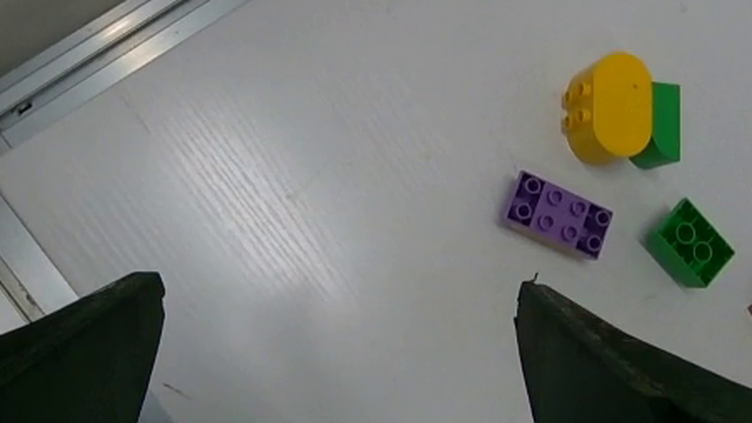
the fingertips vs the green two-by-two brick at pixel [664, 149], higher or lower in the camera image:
Lower.
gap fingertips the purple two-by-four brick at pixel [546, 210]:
26.0 cm.
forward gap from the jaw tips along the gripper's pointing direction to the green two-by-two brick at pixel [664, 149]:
19.8 cm.
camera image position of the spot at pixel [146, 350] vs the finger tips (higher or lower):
Lower.
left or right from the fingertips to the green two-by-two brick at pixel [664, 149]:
Right.
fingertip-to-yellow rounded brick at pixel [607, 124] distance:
28.5 cm.
